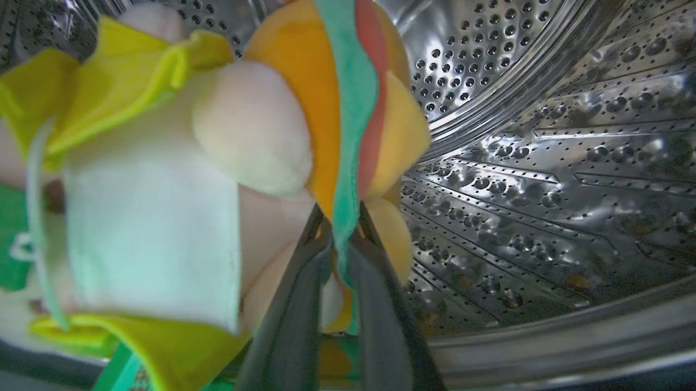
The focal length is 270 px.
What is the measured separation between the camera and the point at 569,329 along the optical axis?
8.5 cm
